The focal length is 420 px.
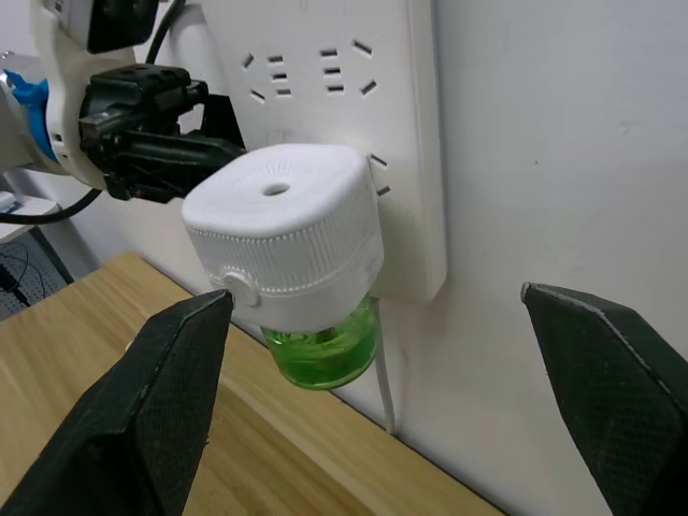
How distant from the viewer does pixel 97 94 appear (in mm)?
188

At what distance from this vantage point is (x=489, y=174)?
0.518ft

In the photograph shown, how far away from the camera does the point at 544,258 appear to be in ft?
0.53

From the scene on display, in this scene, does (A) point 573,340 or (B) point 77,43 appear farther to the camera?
(B) point 77,43

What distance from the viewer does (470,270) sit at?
18.8cm

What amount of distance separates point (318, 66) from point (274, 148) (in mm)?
34

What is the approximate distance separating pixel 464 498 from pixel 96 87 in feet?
1.08

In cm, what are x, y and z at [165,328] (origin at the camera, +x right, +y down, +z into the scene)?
(-3.2, 1.3, 7.6)

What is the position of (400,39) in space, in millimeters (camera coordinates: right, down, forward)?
(17, -64, 123)

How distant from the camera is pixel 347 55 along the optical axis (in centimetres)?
13.5

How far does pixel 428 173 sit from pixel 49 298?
0.62m

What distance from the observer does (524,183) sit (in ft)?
0.50

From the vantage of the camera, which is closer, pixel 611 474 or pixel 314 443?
pixel 611 474

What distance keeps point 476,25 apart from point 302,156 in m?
0.07

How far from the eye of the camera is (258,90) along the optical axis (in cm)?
16.4

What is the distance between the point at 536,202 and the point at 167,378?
5.37 inches

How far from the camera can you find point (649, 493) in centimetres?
6.2

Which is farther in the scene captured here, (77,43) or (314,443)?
(314,443)

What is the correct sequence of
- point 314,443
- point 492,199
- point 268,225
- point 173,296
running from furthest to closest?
point 173,296, point 314,443, point 492,199, point 268,225

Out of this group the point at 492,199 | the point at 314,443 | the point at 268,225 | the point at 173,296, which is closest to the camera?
the point at 268,225

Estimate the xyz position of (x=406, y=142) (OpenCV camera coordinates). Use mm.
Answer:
(22, -38, 142)

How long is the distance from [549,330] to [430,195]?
2.94 inches

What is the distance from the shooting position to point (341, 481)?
317 millimetres
